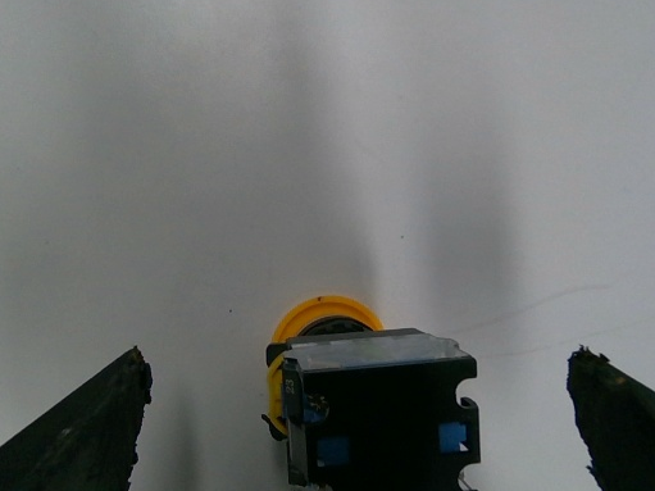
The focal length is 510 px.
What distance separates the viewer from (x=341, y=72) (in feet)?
0.586

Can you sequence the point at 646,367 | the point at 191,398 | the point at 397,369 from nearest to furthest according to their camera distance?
the point at 397,369, the point at 191,398, the point at 646,367

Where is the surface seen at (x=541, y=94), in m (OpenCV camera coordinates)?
(0.077, -0.055, 0.190)

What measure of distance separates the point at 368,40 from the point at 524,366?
0.419 feet

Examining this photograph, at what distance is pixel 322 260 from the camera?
17.5 cm

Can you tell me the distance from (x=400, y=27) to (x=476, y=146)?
0.050 metres

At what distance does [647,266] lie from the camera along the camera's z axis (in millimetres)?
194

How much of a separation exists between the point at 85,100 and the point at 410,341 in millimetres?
131

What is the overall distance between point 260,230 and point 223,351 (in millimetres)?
43

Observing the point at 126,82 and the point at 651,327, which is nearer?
the point at 126,82

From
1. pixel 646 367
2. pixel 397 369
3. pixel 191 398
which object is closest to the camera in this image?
pixel 397 369

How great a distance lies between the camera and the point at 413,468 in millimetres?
92

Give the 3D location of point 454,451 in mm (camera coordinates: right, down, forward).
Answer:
(23, 38, 94)

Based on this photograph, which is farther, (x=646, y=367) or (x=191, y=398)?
(x=646, y=367)

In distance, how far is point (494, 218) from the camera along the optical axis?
0.185m

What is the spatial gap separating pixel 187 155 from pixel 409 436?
0.386 ft

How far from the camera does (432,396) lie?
0.094m

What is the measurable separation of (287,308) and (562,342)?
0.330 feet

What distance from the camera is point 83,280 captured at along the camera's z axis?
16.3 centimetres

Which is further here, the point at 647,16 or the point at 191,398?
the point at 647,16

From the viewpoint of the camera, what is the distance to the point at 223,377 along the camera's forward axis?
16.8 centimetres

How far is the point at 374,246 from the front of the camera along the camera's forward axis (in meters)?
0.178

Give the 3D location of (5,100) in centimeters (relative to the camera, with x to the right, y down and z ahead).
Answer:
(-10.4, -4.7, 16.2)
